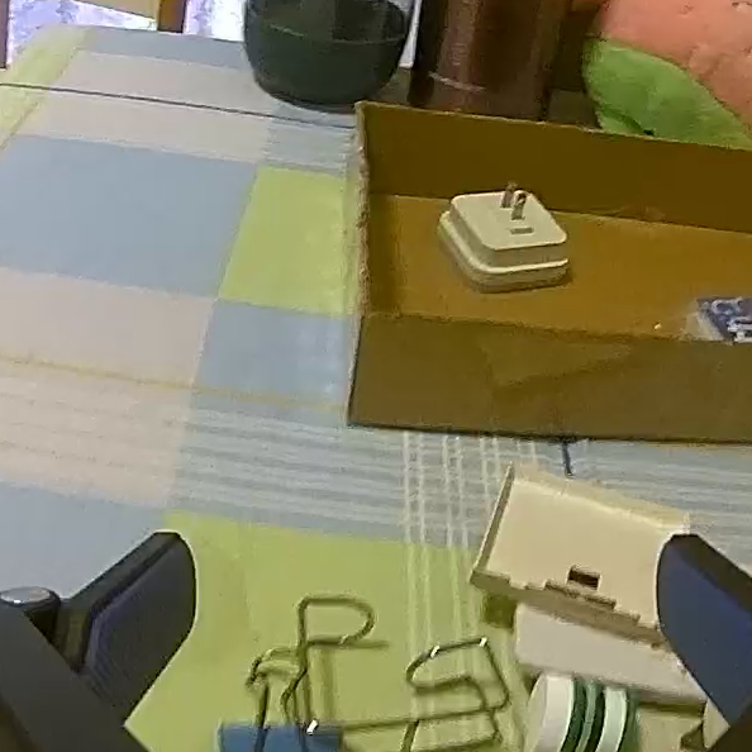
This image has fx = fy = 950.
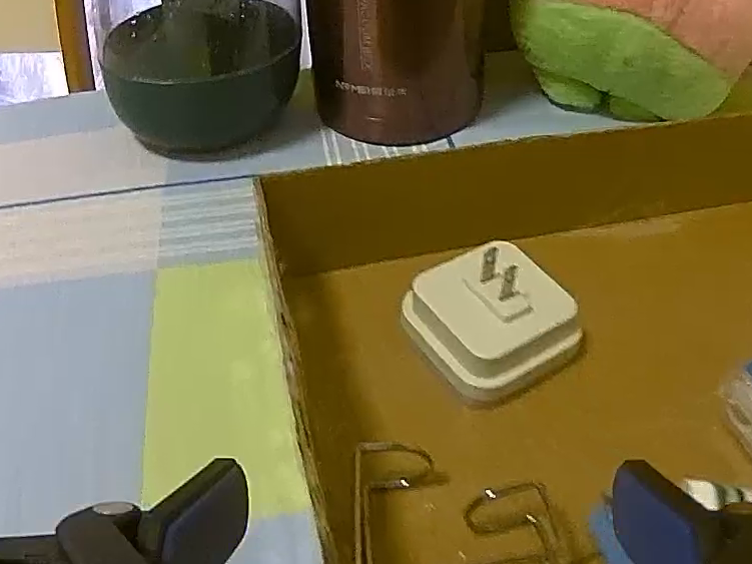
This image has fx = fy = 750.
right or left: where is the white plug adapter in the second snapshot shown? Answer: right
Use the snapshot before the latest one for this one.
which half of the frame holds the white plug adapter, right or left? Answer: right
